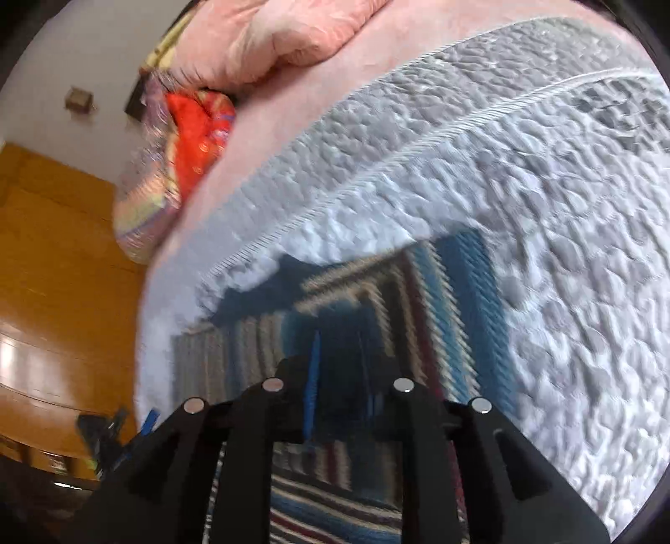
In terms of distance to the camera, which is greater: the surface at (276,334) or the grey textured blanket at (544,188)?
The surface at (276,334).
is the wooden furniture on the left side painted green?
no, the wooden furniture on the left is an orangey brown.
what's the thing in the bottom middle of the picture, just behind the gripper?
it's a piece of striped knitted fabric, maybe a folded garment.
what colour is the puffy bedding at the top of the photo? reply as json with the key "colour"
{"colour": "pink"}
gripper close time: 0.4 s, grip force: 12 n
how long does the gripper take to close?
0.4 s
